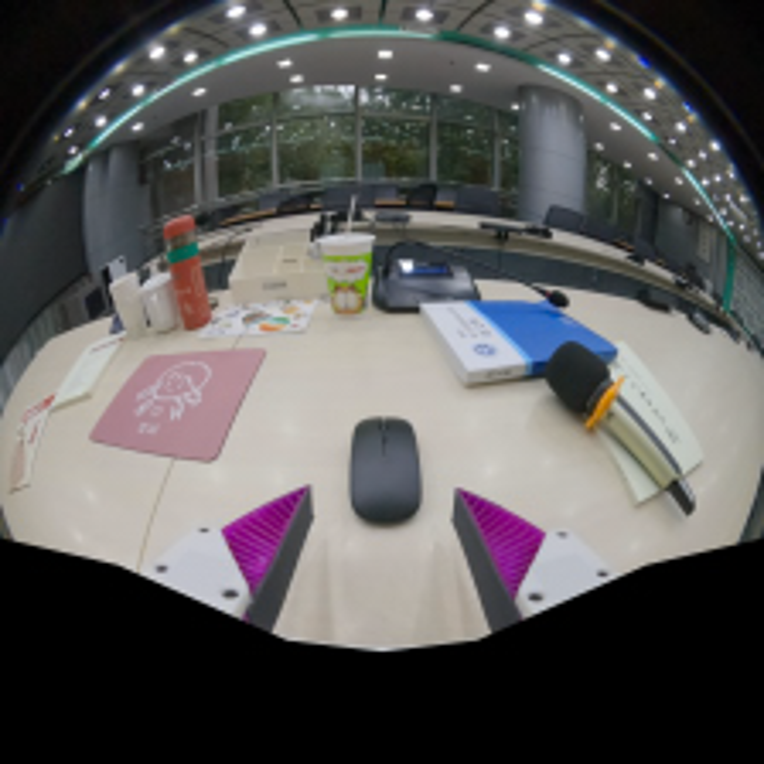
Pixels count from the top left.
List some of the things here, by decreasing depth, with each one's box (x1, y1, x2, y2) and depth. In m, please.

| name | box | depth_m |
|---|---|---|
| beige cardboard box | [229, 242, 327, 304] | 0.566 |
| colorful sticker sheet | [198, 300, 317, 338] | 0.515 |
| microphone | [379, 239, 570, 307] | 0.471 |
| green and white cup | [317, 232, 375, 314] | 0.424 |
| blue and white book | [420, 300, 617, 385] | 0.393 |
| red bottle | [164, 215, 211, 331] | 0.387 |
| pink mouse pad | [92, 348, 266, 460] | 0.314 |
| microphone | [546, 341, 696, 515] | 0.269 |
| black computer mouse | [351, 416, 423, 522] | 0.220 |

